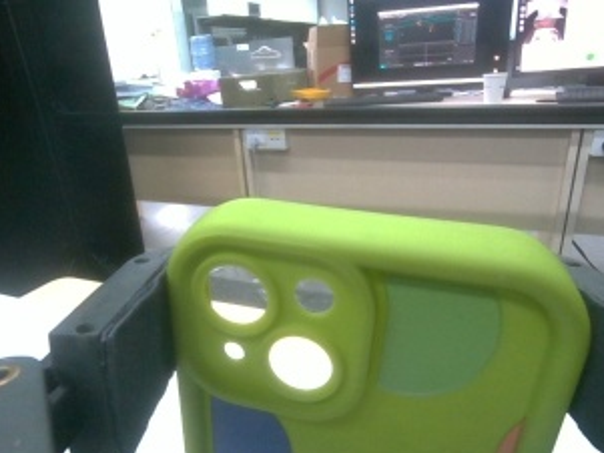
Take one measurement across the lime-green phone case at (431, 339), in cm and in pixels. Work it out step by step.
Real span ≈ 7.6 cm
Edges: (177, 339), (586, 339)
Span in the image = 586 - 177 = 409 px
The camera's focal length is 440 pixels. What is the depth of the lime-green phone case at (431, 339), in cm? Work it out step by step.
Depth = focal length × real span / span in the image = 440 × 7.6 / 409 = 8.2 cm
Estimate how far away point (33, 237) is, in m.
1.49
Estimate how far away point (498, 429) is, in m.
0.08
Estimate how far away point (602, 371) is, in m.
0.07
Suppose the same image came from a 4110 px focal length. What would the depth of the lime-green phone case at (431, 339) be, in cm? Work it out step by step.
Depth = focal length × real span / span in the image = 4110 × 7.6 / 409 = 76.4 cm
